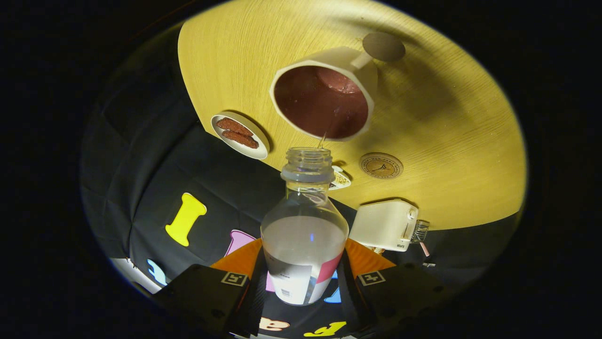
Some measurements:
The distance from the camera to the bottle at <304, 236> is 86 mm.
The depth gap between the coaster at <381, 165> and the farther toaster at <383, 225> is 50 mm.
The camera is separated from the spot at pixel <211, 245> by 543 mm.
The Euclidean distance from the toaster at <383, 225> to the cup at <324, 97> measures 356 mm.
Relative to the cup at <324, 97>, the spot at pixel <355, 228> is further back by 299 mm.
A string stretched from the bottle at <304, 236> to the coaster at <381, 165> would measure 265 mm.
